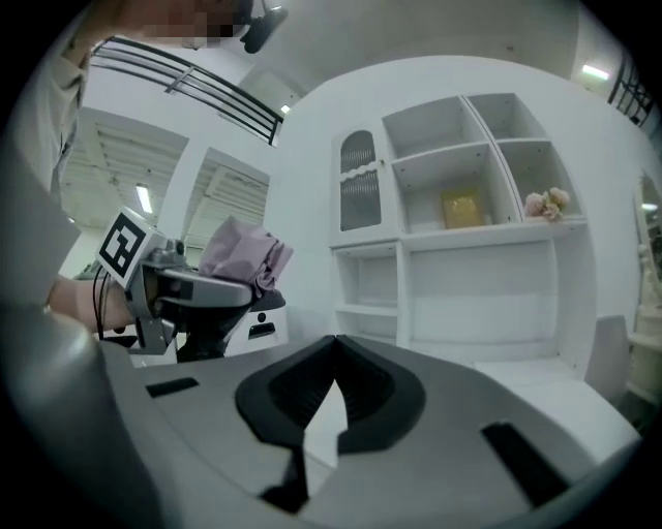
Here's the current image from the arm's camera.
The depth of point (443, 235) is 41.1 cm.
Between point (191, 228) and point (296, 161), the object deeper in the scene is point (191, 228).
Out of point (215, 344) and point (444, 138), the one further from the camera is point (444, 138).
The distance between the lens and point (370, 198) is 59.3 cm.
The distance between the camera and point (343, 234) comes out to 63.4 cm.
From point (215, 344) to point (444, 138) it is 104.0 cm.
